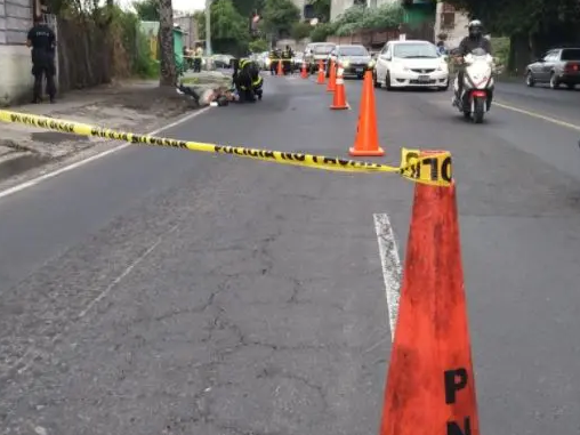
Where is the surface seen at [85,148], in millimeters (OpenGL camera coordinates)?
(-3017, 1009, -11900)

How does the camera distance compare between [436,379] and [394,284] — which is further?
[394,284]

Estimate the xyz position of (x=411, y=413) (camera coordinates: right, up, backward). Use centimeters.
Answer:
(37, -60, -256)

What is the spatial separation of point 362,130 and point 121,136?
6074 millimetres

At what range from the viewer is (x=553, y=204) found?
785cm

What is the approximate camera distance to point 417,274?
8.79 ft

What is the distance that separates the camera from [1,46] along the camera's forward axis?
55.2 feet

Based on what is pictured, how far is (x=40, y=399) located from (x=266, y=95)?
68.6 feet

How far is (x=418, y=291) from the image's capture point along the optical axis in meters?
2.65

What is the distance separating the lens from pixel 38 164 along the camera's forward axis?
10.4 m

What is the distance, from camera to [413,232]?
271cm

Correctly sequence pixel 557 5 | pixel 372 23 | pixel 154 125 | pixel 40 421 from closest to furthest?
1. pixel 40 421
2. pixel 154 125
3. pixel 557 5
4. pixel 372 23

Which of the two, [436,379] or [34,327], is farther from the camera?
[34,327]

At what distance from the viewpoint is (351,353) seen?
13.6 feet

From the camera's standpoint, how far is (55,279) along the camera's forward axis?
17.4 ft

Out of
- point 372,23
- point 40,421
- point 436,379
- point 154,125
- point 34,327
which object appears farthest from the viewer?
point 372,23

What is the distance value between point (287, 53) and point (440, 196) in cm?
4680

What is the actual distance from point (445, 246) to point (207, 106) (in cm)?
1798

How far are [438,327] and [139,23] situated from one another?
32072mm

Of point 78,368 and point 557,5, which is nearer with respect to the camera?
point 78,368

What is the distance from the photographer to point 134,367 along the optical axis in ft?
12.9

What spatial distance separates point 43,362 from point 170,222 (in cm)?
310

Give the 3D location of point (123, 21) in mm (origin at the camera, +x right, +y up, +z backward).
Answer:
(-6111, 7235, -29792)
